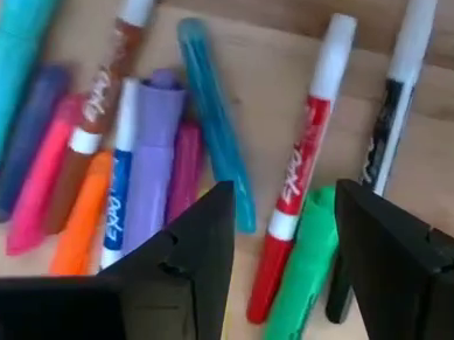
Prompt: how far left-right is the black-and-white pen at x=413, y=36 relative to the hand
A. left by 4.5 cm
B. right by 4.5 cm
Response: B

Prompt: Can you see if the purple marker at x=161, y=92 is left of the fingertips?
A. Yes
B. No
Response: A

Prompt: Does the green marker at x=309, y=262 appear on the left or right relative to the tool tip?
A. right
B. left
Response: A

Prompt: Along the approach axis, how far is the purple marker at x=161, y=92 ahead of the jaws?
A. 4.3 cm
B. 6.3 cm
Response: A

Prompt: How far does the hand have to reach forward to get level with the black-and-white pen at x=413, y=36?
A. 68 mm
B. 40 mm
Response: B

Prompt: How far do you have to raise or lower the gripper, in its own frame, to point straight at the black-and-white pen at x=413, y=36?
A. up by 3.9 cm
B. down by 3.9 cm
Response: A

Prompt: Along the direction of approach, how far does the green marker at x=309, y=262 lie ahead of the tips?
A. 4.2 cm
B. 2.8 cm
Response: B

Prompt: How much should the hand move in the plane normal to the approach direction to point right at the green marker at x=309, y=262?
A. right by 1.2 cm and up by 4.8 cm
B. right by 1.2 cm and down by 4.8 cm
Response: B

